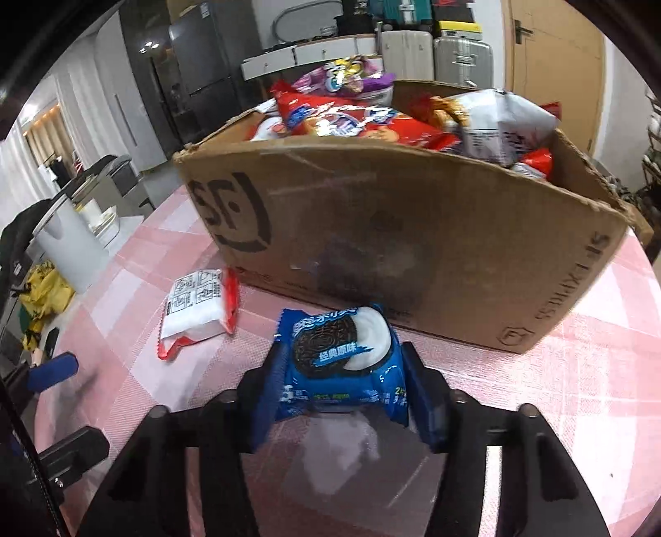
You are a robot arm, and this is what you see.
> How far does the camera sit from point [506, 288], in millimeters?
I'd say 94 millimeters.
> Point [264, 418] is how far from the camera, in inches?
Roughly 2.9 inches.
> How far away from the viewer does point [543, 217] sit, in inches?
About 2.4 inches.
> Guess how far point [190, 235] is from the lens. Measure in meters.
I'd say 0.269 meters.
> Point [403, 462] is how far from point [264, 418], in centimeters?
My estimate is 8.6 centimeters.
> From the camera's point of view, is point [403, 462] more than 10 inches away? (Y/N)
N
